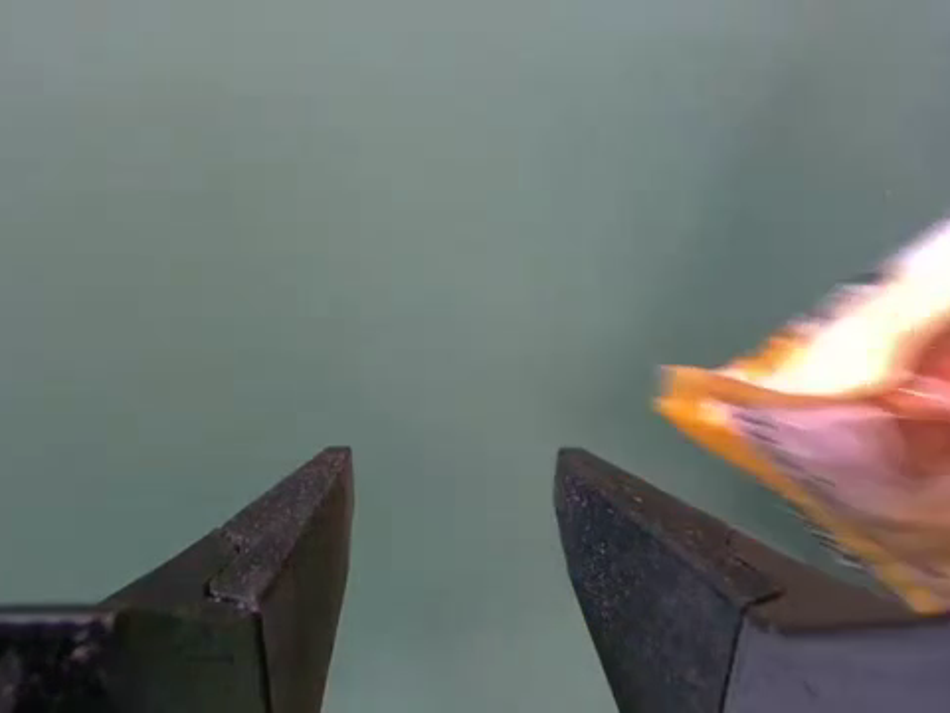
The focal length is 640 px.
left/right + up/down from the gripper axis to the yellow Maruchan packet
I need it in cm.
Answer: right 5.6, up 1.8
